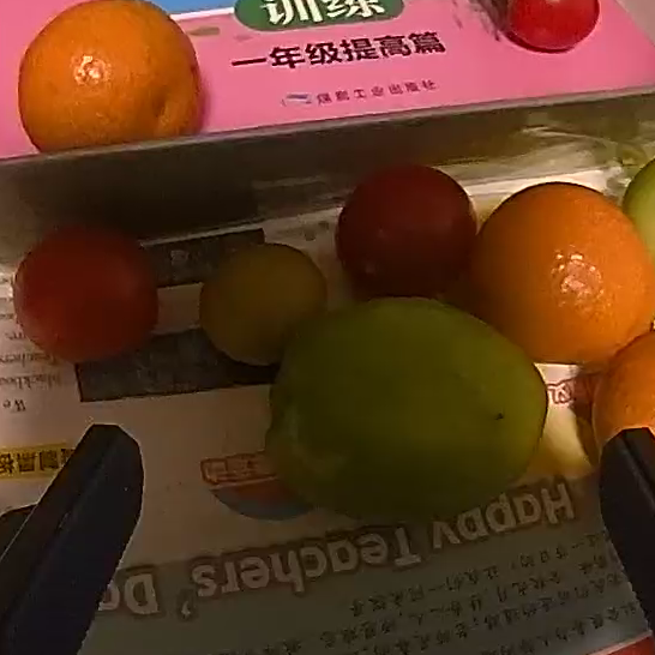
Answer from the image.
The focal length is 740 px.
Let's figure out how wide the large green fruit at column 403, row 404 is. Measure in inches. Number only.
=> 2.0
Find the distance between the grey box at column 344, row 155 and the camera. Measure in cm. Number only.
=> 16.2
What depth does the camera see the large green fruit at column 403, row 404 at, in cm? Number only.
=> 12.4
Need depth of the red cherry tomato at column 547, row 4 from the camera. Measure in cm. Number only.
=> 20.3
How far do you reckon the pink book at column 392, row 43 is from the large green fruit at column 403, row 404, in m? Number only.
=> 0.121
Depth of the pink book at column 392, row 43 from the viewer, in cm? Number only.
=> 21.0
